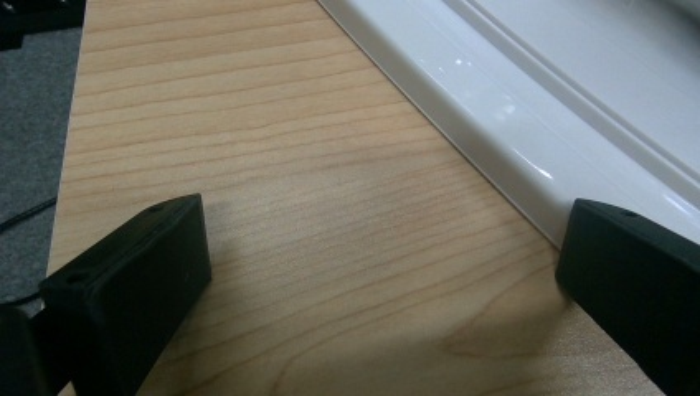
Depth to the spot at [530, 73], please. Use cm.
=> Roughly 12.4 centimeters.
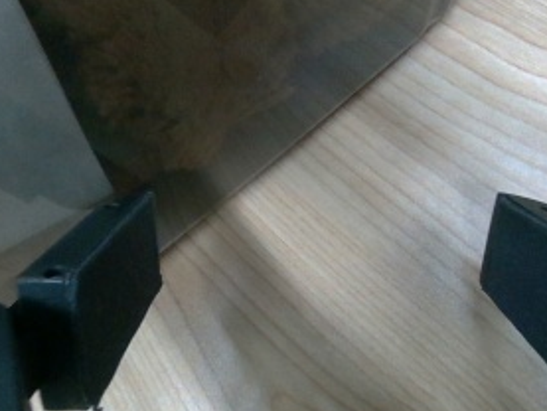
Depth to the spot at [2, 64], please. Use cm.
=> Roughly 6.1 centimeters.
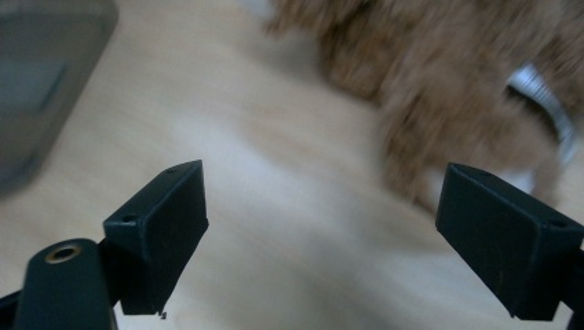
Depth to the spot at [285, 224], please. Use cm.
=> Roughly 16.8 centimeters.
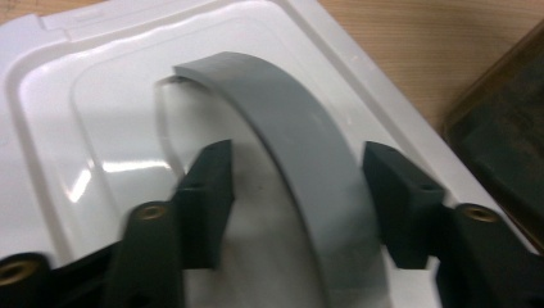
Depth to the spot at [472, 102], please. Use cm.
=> Roughly 12.5 centimeters.
